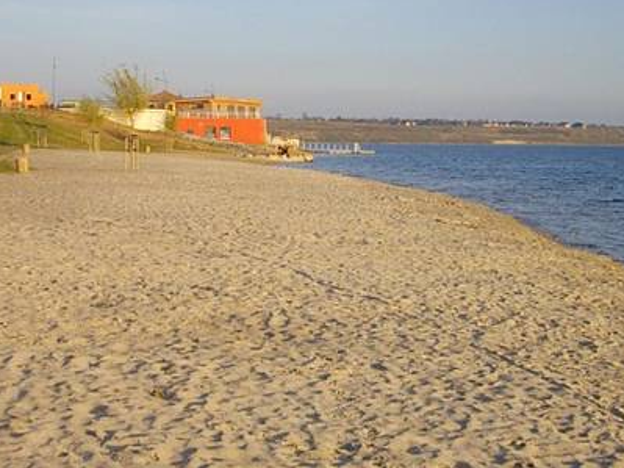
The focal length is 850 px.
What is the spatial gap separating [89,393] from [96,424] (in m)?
0.80

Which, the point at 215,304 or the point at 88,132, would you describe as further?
the point at 88,132

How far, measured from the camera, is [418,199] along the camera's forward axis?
34.0 meters

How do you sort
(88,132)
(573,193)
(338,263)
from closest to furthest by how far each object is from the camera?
(338,263) → (573,193) → (88,132)

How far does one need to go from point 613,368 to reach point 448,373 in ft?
6.57

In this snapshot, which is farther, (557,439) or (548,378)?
(548,378)

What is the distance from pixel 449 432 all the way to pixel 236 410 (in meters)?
1.72

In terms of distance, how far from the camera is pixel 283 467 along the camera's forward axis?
5934 mm

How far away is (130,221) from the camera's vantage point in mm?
19719

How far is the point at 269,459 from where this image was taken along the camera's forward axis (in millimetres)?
6057

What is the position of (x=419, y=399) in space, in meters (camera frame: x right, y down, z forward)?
(0.95, 1.46, 7.60)

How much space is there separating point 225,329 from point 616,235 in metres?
20.9

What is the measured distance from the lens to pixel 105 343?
29.2 feet

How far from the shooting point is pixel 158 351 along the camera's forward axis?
8.72 m

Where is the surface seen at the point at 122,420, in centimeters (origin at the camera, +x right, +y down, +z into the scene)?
(-149, 146, 661)

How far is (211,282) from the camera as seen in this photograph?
12535 millimetres

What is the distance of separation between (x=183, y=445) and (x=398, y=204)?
2403cm

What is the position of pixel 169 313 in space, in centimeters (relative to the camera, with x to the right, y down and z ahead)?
(-176, 98, 1039)

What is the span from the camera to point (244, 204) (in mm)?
25600

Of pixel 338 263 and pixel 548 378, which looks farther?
pixel 338 263

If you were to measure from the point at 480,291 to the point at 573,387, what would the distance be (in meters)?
4.74

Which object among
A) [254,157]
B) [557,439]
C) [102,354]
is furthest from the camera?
[254,157]

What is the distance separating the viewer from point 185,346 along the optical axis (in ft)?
29.3
